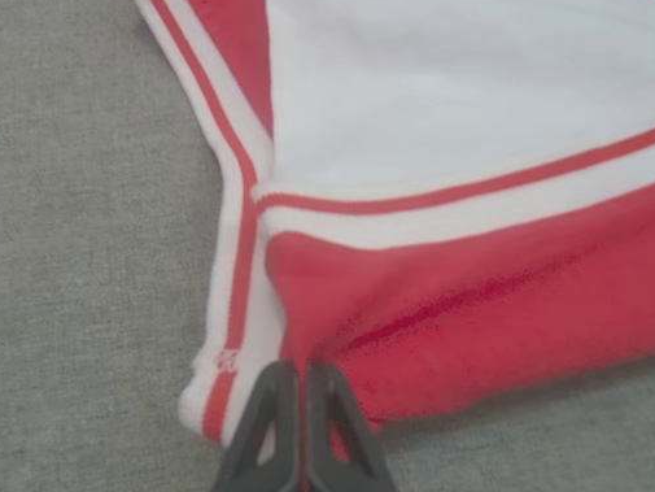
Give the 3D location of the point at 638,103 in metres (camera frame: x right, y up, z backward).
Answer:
(0.086, 0.039, -0.181)

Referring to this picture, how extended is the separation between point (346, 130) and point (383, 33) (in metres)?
0.039

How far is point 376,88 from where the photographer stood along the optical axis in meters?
0.178

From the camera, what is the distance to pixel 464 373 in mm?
140

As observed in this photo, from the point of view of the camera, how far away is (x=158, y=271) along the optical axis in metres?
0.154

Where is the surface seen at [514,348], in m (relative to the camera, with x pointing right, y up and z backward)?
(0.043, -0.024, -0.144)

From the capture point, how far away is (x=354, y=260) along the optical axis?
0.455 feet

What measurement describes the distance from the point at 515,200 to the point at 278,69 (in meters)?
0.073

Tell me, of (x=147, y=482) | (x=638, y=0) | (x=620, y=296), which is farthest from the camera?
(x=638, y=0)

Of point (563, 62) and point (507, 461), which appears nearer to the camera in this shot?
point (507, 461)

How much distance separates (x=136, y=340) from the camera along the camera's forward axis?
0.470 ft

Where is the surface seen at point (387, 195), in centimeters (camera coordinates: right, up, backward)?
(1.5, 1.2, -15.5)

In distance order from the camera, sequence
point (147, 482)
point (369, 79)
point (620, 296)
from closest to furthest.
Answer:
point (147, 482) → point (620, 296) → point (369, 79)

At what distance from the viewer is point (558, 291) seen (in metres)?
0.153

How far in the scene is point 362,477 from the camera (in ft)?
0.253

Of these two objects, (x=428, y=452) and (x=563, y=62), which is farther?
(x=563, y=62)

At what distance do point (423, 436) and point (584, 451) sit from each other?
3.7 centimetres

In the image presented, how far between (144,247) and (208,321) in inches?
1.09

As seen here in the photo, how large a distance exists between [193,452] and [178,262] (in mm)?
47

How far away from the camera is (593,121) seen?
0.177 meters

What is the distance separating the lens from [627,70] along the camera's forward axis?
18.8cm

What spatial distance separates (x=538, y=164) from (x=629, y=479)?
8.0 cm

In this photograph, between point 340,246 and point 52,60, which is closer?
point 340,246
